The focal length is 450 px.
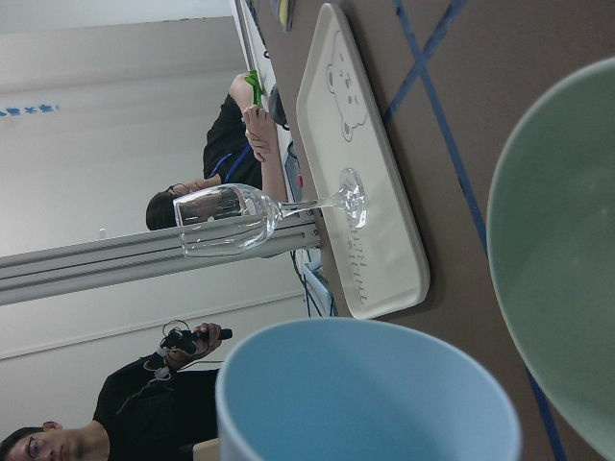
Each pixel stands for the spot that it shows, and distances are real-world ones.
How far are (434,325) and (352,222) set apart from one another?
0.171m

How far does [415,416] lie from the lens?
163 mm

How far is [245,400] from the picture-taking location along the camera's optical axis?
151mm

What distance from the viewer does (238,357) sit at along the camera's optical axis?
5.92 inches

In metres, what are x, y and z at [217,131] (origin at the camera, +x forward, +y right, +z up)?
(1.602, -0.324, 0.366)

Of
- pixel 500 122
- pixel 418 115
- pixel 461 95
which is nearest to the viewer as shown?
pixel 500 122

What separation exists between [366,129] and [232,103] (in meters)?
1.245

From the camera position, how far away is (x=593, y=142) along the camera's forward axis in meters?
0.172

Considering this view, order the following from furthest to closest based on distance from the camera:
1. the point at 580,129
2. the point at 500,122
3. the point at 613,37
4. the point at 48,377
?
1. the point at 48,377
2. the point at 500,122
3. the point at 613,37
4. the point at 580,129

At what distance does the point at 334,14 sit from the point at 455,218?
0.238 metres

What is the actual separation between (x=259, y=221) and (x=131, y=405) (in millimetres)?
891

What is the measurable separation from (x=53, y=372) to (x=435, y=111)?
251.5 cm

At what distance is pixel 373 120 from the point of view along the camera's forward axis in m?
0.399

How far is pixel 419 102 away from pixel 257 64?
3.815 feet

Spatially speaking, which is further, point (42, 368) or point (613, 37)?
point (42, 368)

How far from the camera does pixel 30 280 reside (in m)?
0.590

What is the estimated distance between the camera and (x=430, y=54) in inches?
12.41

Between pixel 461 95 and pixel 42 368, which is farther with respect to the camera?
pixel 42 368

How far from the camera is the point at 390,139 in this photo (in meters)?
0.402

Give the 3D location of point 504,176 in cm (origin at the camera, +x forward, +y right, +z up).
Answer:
(18.7, 8.2, 2.4)

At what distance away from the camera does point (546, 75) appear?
0.224 m

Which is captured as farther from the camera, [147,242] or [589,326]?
[147,242]

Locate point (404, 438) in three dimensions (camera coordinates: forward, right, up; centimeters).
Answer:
(16.5, 3.5, -7.6)
